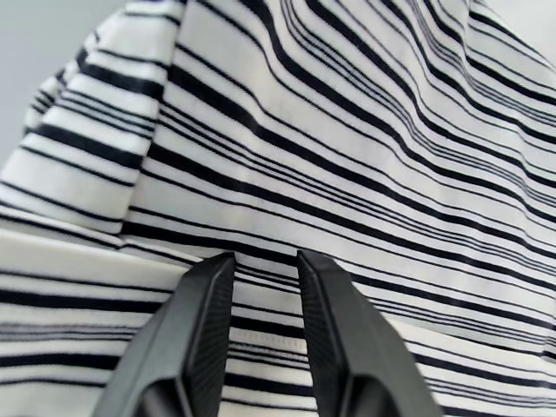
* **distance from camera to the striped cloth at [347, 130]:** 117 mm
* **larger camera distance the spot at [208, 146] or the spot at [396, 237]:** the spot at [396, 237]
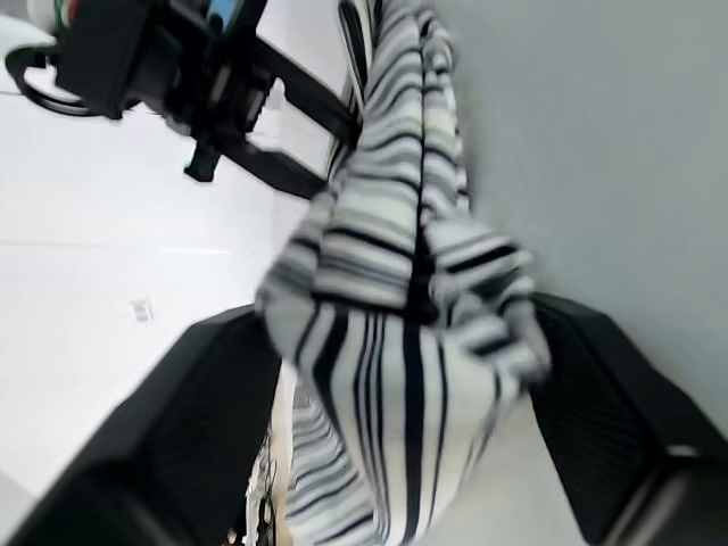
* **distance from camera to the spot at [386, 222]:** 95 mm
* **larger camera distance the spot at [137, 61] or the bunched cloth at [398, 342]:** the spot at [137, 61]
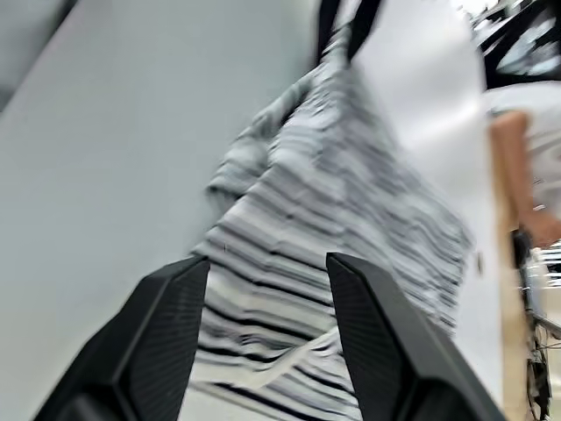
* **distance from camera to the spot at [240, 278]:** 120 mm
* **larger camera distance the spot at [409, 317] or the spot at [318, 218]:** the spot at [318, 218]
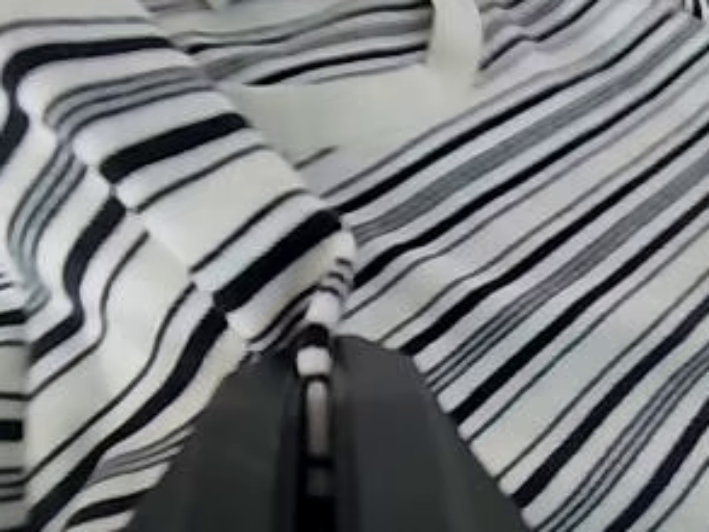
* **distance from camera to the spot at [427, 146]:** 208 mm
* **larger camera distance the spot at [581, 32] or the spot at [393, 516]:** the spot at [581, 32]
